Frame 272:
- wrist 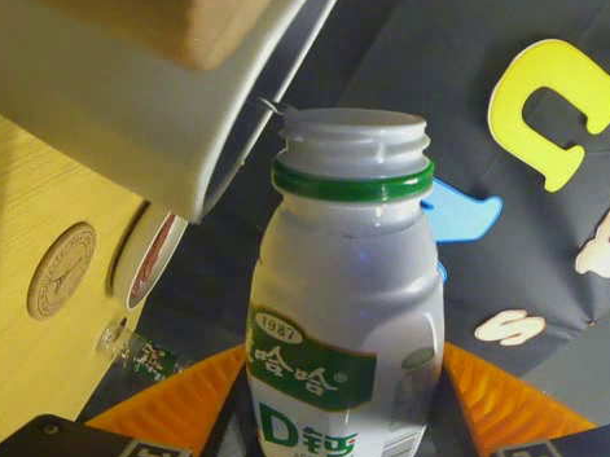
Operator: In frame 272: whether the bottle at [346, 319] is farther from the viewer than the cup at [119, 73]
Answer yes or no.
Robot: yes
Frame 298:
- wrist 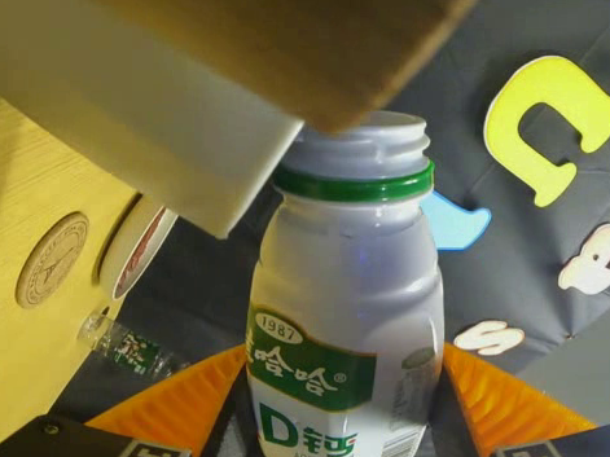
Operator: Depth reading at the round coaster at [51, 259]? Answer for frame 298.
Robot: around 31 centimetres
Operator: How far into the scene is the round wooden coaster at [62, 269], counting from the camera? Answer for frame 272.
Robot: around 31 centimetres
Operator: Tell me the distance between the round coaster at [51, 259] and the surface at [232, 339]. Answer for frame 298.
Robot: around 87 centimetres
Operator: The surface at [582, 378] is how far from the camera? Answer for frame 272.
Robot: around 116 centimetres
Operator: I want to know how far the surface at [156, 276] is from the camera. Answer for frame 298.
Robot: around 103 centimetres
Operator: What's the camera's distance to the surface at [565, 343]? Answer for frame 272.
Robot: around 114 centimetres
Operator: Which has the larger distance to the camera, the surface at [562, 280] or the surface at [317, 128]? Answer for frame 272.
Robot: the surface at [562, 280]
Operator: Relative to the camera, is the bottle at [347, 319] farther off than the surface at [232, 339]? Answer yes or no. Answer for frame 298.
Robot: no
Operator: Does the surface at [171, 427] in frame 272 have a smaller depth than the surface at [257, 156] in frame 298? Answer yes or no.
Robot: no
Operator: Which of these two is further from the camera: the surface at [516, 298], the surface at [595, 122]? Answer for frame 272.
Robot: the surface at [516, 298]
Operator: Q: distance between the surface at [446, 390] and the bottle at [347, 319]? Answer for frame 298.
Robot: around 5 centimetres
